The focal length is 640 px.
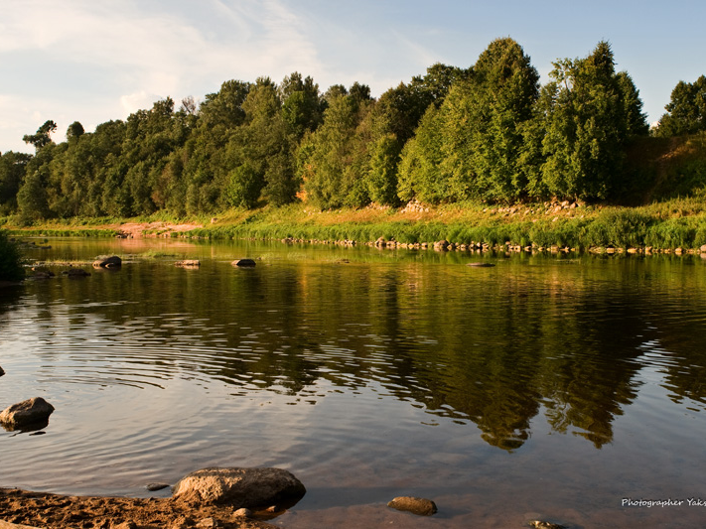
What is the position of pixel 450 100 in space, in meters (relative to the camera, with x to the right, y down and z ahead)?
(11.75, -19.77, 76.81)

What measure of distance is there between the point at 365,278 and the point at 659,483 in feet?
79.6

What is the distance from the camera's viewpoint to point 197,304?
2272 cm

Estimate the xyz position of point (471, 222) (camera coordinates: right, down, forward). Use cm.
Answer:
(1208, -426, 6499)

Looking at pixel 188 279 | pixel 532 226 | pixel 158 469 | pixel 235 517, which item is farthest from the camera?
pixel 532 226

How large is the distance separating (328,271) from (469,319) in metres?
17.6

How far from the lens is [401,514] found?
21.3ft

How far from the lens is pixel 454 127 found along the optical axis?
2844 inches

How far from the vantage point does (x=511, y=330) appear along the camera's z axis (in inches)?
660

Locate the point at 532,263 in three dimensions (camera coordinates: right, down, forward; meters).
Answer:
(11.18, -0.06, 39.50)

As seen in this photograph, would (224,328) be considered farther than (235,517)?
Yes

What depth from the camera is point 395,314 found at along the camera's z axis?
784 inches

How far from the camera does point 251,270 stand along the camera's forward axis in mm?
36884

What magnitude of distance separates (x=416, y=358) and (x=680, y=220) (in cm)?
4242

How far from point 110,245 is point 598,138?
52.7m

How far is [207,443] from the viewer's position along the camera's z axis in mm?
8649

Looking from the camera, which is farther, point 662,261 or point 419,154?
point 419,154

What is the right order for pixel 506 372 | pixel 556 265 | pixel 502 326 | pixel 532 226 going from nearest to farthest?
pixel 506 372, pixel 502 326, pixel 556 265, pixel 532 226

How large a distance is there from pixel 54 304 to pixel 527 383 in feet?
60.2

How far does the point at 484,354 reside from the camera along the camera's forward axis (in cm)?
1389

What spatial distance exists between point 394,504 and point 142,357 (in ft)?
29.4

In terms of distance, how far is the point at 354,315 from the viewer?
19.8m

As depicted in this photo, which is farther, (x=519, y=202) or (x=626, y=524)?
(x=519, y=202)
